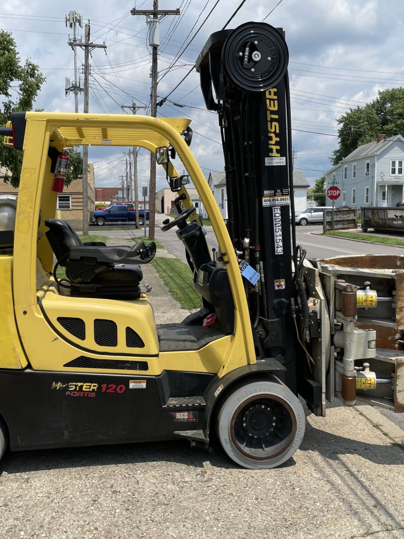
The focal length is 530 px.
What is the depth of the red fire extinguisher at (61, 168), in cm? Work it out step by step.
Edges: (64, 150), (56, 192)
True size ≈ 34.6 cm
Apparent size = √((64 − 56)² + (192 − 150)²) = 43 px
Depth = focal length × true size ÷ apparent size = 530 × 34.6 ÷ 43 = 426.5 cm
